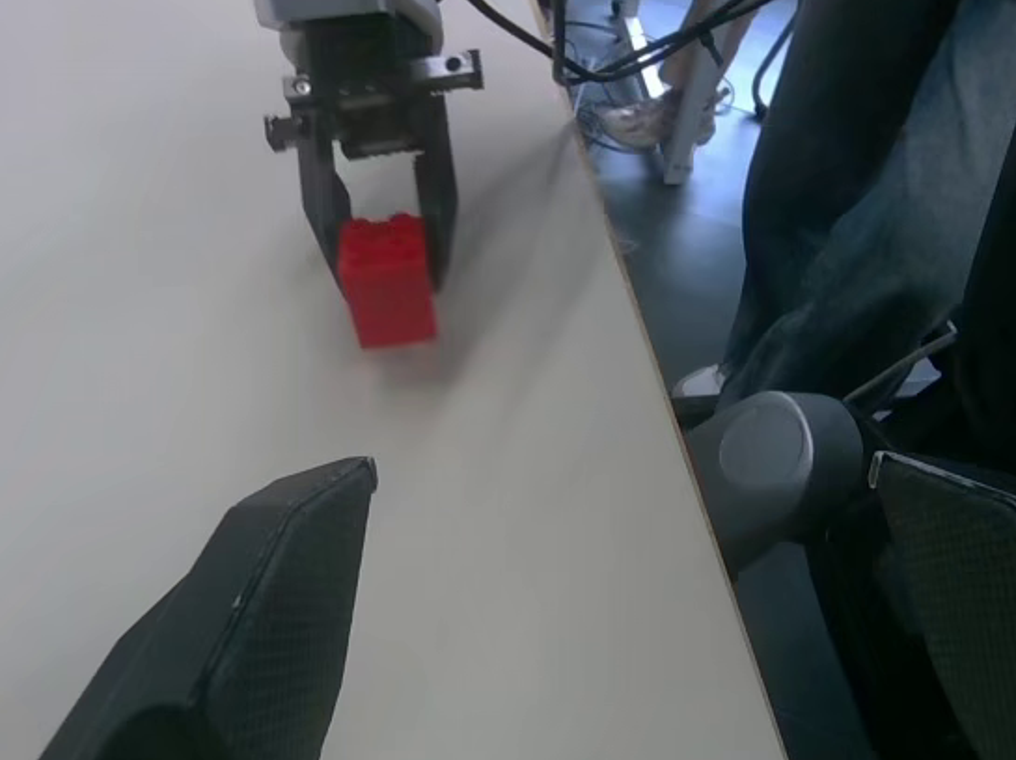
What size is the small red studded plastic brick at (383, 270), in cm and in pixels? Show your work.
True size ≈ 4.6 cm
Opposite edges: (377, 223), (393, 344)
Apparent size = √((393 − 377)² + (344 − 223)²) = 122 px
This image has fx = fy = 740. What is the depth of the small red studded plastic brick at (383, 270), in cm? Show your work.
Depth = focal length × true size / apparent size = 740 × 4.6 / 122 = 27.9 cm
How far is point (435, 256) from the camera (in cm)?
28.4
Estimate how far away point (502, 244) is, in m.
0.326
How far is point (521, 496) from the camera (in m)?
0.258
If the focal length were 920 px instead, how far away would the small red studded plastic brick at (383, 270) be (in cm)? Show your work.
Depth = focal length × true size / apparent size = 920 × 4.6 / 122 = 34.7 cm
